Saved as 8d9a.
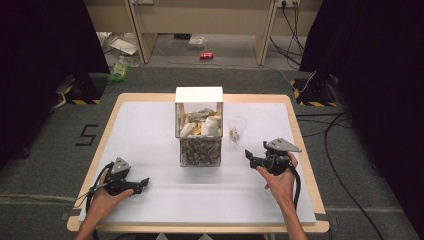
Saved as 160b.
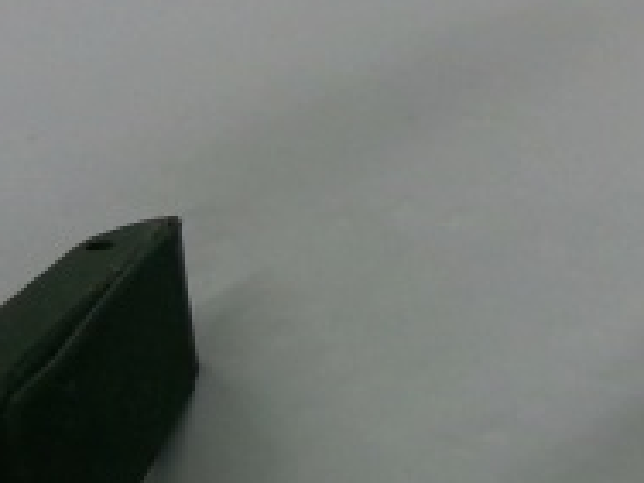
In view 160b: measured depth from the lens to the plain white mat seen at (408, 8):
0.171 meters.
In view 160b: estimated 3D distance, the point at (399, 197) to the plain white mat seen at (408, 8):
0.051 meters.
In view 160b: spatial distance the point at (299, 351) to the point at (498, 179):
0.052 meters.
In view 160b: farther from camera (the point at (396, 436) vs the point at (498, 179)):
The point at (498, 179).
